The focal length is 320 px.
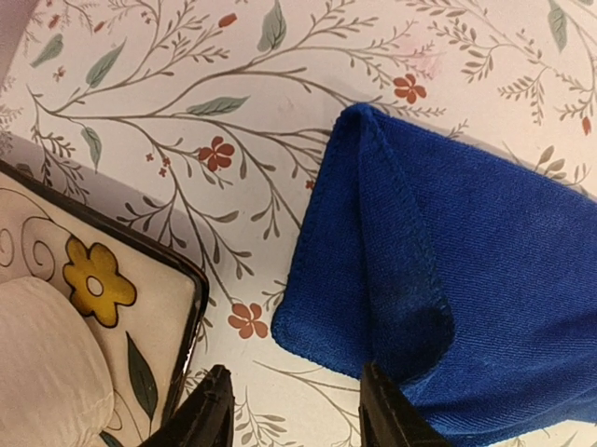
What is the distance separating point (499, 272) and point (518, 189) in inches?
1.51

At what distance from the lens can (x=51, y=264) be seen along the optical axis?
0.450ft

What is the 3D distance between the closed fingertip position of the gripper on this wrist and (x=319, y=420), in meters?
0.066

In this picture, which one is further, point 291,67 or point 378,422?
point 291,67

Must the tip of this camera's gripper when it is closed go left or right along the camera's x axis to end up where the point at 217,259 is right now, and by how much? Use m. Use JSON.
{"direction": "left", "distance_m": 0.035}

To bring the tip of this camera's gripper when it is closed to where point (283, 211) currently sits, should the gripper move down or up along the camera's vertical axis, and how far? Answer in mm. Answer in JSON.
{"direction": "up", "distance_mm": 55}

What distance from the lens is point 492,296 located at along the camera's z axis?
4.81 inches

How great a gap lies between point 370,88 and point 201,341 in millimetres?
140

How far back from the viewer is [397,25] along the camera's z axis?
126 mm

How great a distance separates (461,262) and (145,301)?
0.458ft

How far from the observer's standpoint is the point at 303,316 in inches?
5.15

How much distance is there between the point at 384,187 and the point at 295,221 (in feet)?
0.132

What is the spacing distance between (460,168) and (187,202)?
120 millimetres

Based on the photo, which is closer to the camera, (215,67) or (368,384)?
(368,384)

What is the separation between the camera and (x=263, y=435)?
0.140 m

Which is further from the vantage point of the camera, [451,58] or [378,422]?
[451,58]

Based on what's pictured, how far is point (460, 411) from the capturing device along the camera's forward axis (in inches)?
4.89

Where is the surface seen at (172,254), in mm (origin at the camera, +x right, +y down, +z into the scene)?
(-50, 14, 121)

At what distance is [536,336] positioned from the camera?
0.389 ft

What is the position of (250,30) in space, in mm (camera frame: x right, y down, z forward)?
(-21, -90, 132)

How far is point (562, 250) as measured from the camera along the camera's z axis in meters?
0.117

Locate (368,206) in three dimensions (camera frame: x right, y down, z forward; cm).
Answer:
(2.8, -0.5, 11.9)

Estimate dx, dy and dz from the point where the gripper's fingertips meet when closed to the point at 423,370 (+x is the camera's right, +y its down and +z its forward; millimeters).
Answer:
(51, 9, 18)

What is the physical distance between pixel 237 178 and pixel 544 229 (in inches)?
5.71

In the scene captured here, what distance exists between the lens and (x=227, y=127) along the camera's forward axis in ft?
0.444
